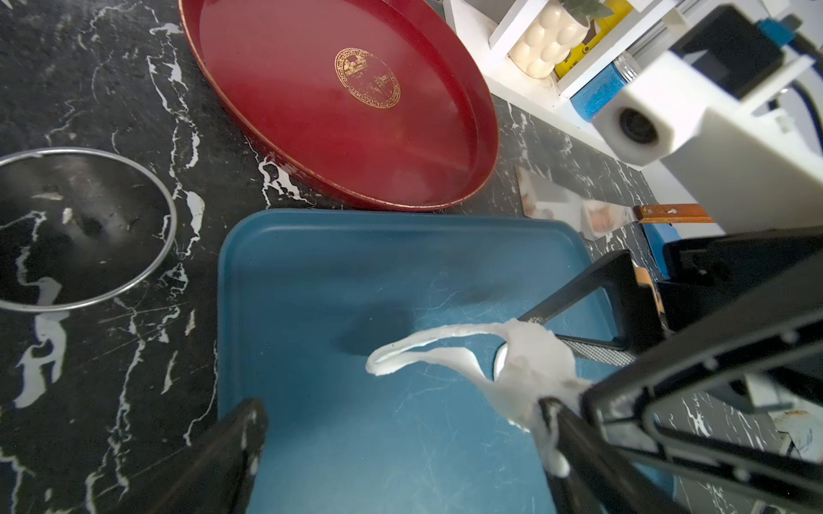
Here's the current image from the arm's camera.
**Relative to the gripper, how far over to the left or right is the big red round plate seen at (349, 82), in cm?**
5 left

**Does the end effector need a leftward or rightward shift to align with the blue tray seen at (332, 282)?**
left

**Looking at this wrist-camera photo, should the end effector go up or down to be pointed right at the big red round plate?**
up

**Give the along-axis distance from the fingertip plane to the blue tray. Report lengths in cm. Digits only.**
10

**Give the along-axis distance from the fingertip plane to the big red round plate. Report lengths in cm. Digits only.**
25

